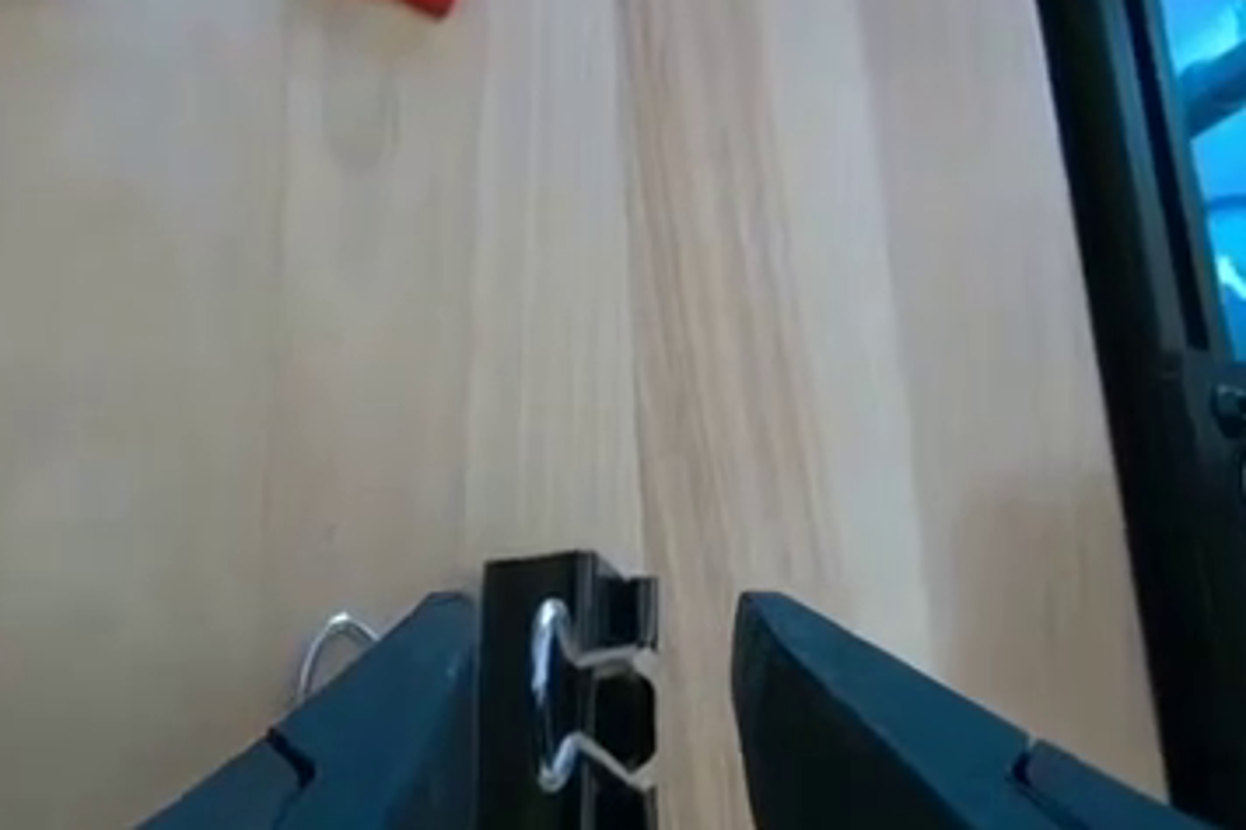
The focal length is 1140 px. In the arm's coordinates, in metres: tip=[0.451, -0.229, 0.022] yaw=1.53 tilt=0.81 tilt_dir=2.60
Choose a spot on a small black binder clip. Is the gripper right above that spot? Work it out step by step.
Small black binder clip: pixel (568, 642)
Going straight down, the gripper lands at: (526, 655)
Gap right in the picture ≈ 0.005 m
Gap up in the picture ≈ 0.001 m
Picture right, in the arm's axes = (cos(yaw), sin(yaw)) = (cos(1.53), sin(1.53)) = (0.041, 0.999)
Picture up, in the arm's axes = (-sin(yaw), cos(yaw)) = (-0.999, 0.041)
Move = gap right × picture right + gap up × picture up = 0.005 × (0.041, 0.999) + 0.001 × (-0.999, 0.041) = (-0.001, 0.005) m
Target = tip + move = (0.451, -0.229) + (-0.001, 0.005) = (0.450, -0.224) m
Length of the move = √((-0.001)² + 0.005²) = 0.005 m
Lined up (within 0.02 m)? 0.005 < 0.02, so yes
